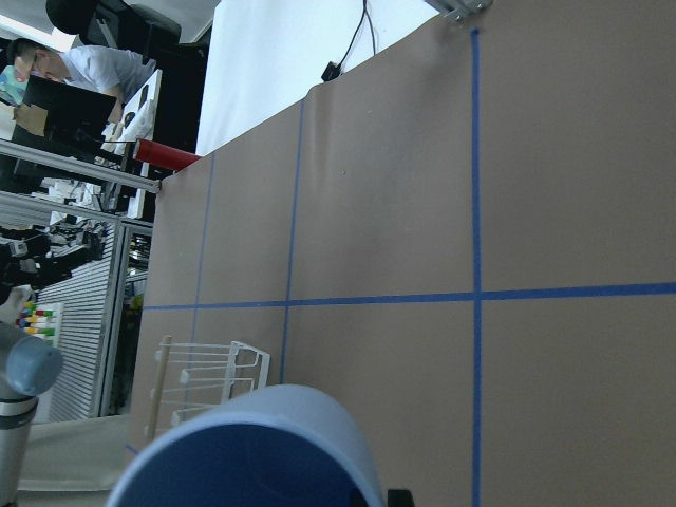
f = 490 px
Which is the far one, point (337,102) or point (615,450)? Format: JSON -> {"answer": "point (337,102)"}
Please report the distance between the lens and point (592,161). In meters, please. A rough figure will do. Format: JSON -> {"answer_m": 0.51}
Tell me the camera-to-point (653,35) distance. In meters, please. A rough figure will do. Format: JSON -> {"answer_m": 0.47}
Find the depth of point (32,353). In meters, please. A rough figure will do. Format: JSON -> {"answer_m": 0.75}
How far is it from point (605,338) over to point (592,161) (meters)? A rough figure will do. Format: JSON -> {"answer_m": 0.18}
